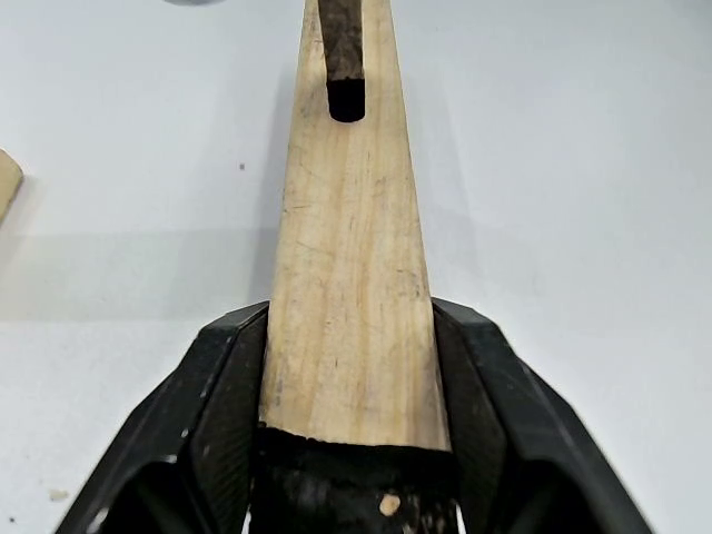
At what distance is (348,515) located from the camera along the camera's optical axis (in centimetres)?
6.7

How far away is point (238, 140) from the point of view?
170 mm

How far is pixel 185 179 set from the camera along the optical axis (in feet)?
0.510

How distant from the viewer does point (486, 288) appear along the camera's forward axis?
0.424 ft

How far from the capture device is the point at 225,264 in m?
0.133

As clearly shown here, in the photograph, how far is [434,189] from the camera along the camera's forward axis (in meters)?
0.155

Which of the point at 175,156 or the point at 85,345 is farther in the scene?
the point at 175,156

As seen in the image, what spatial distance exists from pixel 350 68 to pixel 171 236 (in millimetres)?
94

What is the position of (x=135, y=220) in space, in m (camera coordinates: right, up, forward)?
(-0.092, 0.028, 0.143)

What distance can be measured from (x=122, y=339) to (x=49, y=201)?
83 mm

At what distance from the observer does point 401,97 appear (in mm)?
126

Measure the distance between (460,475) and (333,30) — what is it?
0.412ft

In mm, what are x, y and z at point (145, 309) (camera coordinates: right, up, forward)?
(-75, -8, 123)

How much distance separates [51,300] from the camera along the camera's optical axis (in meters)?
0.124

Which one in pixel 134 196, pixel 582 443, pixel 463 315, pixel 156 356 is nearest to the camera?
pixel 582 443

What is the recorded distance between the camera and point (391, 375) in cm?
7.8

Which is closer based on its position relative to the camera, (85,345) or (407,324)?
(407,324)

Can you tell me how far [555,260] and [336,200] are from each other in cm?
9.4

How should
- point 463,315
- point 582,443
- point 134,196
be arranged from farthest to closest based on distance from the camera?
point 134,196, point 463,315, point 582,443

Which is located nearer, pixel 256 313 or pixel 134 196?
pixel 256 313

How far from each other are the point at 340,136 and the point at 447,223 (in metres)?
0.059

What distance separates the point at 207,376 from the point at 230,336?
0.011m

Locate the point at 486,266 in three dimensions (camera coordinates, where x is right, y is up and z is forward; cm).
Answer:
(5.3, 0.9, 13.4)
